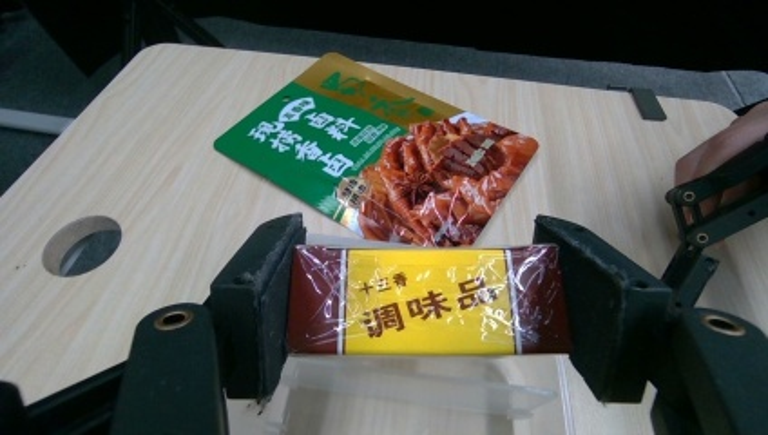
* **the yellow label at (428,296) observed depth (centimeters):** 8.6
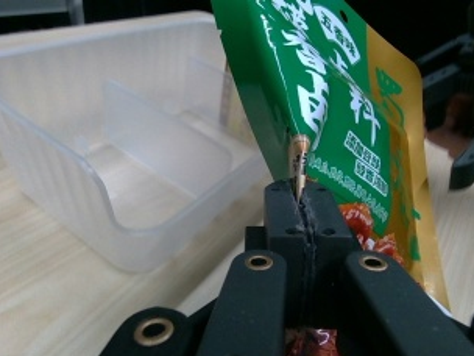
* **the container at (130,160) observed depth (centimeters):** 29.2
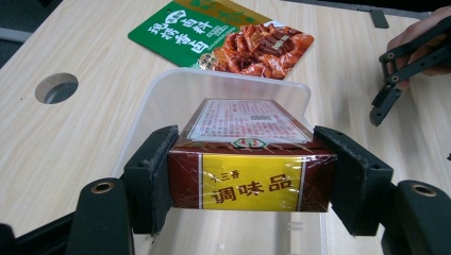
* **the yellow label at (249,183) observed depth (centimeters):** 8.0
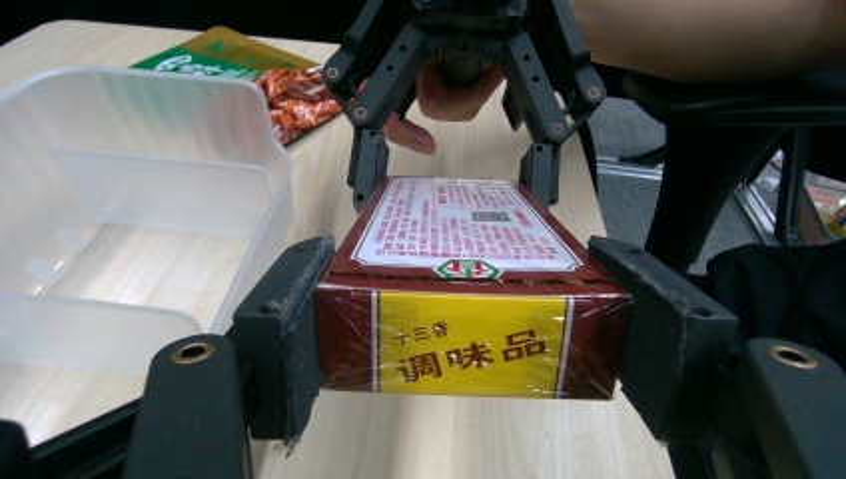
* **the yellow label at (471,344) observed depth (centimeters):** 8.1
